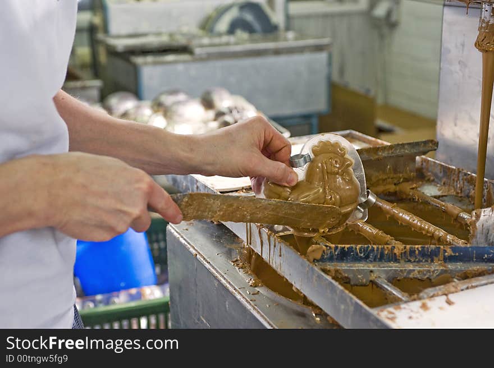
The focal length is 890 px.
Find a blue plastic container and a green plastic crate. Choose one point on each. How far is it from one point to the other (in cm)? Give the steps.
Blue plastic container: pixel (115, 263), depth ~ 240.0 cm
Green plastic crate: pixel (129, 314), depth ~ 219.8 cm
Offset across the image ~ 12.6 cm
Depth offset = 240.0 - 219.8 = 20.2 cm
Straight-line distance = sqrt(offset across the image**2 + depth offset**2) = sqrt(12.6**2 + 20.2**2) = 23.8 cm
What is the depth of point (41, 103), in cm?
133.6
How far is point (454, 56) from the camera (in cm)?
177.3
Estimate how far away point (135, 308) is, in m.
2.193
